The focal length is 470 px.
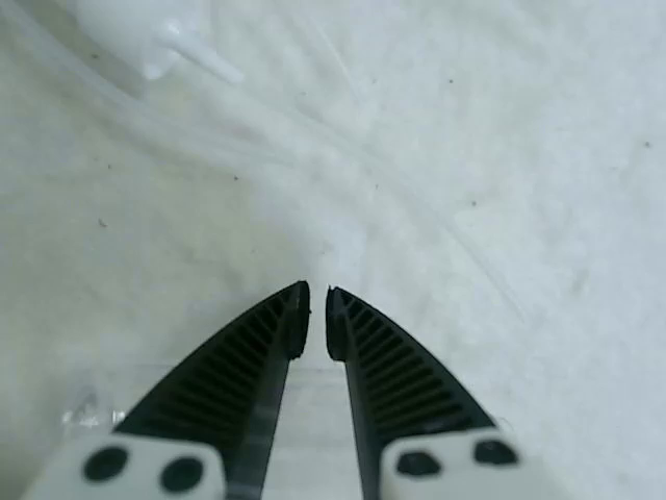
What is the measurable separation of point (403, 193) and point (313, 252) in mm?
36

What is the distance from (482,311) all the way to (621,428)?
0.079 m

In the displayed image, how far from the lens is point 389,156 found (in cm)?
15.6

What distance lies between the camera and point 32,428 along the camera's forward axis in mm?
147

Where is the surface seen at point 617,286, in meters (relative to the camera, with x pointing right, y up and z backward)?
(0.104, -0.014, -0.178)

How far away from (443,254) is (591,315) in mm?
64

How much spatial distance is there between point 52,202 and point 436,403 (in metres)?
0.123

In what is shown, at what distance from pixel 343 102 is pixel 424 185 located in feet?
0.126

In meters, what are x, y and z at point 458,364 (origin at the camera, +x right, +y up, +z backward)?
(0.042, -0.041, -0.168)

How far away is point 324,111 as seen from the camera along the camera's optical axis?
15.0 centimetres

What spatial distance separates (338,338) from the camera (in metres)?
0.125

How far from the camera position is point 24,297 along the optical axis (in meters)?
0.142

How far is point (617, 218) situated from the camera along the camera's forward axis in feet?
0.574

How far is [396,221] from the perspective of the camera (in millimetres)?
157

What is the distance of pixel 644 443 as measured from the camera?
18.9 cm

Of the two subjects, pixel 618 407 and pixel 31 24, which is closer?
pixel 31 24

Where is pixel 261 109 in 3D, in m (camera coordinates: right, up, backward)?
(-0.025, 0.044, -0.146)

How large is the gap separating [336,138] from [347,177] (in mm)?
13

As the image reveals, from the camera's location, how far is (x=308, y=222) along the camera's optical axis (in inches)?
5.98
